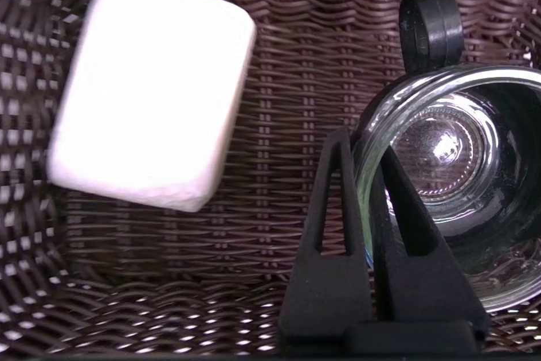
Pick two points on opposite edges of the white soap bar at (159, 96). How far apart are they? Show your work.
Real span ≈ 6.2 cm
Opposite edges: (69, 74), (235, 115)
Span in the image = √((235 - 69)² + (115 - 74)²) = 171 px
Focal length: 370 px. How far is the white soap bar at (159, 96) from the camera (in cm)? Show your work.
Depth = focal length · real span / span in the image = 370 · 6.2 / 171 = 13.4 cm
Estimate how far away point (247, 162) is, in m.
0.176
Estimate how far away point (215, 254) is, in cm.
17.2
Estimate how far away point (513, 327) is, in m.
0.158
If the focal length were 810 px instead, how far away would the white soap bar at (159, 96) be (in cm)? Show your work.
Depth = focal length · real span / span in the image = 810 · 6.2 / 171 = 29.4 cm
